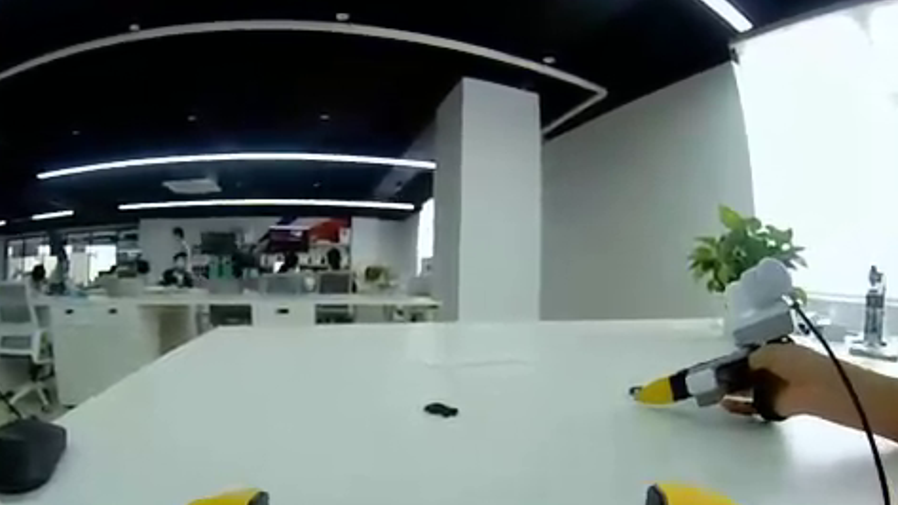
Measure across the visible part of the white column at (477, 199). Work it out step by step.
Real span ≈ 88.0 cm
Opposite edges: (435, 199), (540, 199)
Span in the image = 540 - 435 = 105 px
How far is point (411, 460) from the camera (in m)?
0.27
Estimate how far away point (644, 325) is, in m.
1.13
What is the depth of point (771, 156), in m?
1.77
